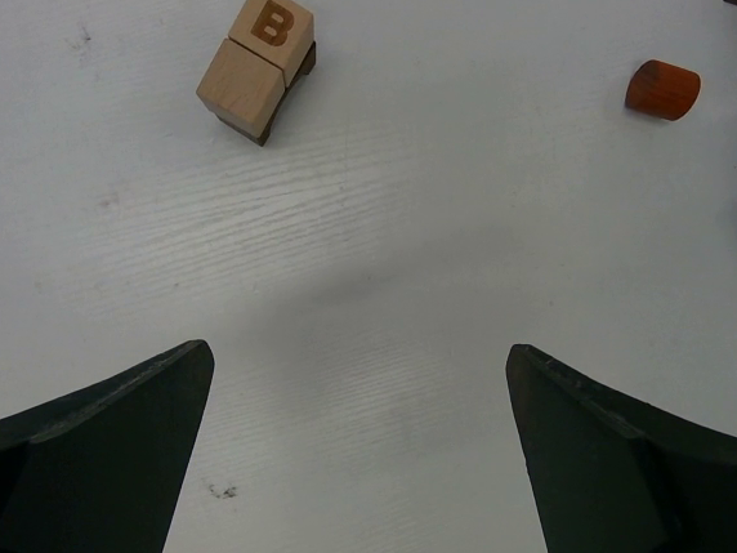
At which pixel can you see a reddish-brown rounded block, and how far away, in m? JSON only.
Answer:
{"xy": [662, 90], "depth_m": 0.293}

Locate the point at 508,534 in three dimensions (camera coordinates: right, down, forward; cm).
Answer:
(9.3, 17.1, 32.4)

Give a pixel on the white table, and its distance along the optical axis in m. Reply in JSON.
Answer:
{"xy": [396, 236], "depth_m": 0.307}

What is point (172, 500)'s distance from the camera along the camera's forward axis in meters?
0.122

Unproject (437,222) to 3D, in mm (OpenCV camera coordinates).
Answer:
(42, -33, 309)

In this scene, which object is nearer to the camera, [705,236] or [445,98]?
[445,98]

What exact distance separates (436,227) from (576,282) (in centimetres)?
9.9

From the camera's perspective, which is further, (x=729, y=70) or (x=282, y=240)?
(x=729, y=70)

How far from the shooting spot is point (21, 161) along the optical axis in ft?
0.929

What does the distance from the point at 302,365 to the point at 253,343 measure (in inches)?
1.26

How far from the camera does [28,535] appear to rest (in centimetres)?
7.2

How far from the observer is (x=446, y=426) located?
0.316m

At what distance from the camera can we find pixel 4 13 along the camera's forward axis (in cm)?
27.9

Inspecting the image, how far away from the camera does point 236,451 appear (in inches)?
11.92

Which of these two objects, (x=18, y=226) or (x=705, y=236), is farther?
(x=705, y=236)

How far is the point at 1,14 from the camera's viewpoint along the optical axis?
279mm

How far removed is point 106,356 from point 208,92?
164 mm

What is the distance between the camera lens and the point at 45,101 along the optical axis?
28.3cm

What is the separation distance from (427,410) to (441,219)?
0.119m
